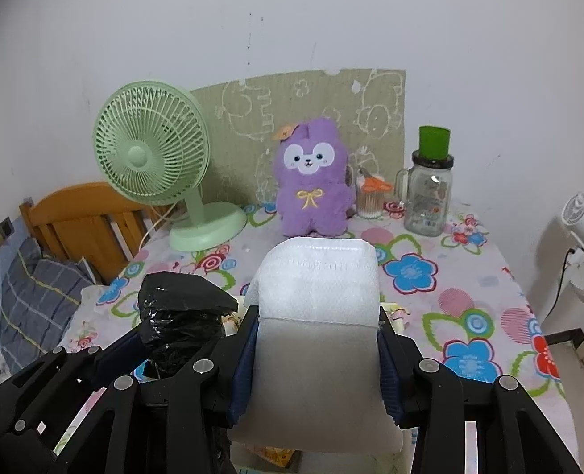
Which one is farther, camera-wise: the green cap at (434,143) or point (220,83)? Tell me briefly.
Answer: My answer is point (220,83).
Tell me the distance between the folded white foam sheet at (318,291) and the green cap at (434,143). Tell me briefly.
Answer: I get 0.378 metres.
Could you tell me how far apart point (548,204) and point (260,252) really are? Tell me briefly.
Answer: Approximately 0.718 metres.
